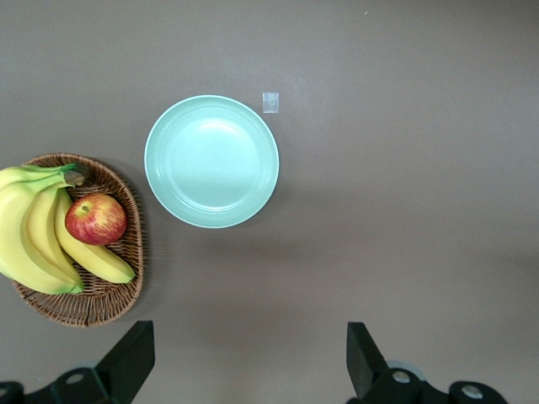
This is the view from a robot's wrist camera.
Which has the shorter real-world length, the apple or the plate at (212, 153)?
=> the apple
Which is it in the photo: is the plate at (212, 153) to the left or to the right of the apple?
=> right
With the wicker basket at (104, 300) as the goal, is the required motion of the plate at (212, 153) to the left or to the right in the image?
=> left
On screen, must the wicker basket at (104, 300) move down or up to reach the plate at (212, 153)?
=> up
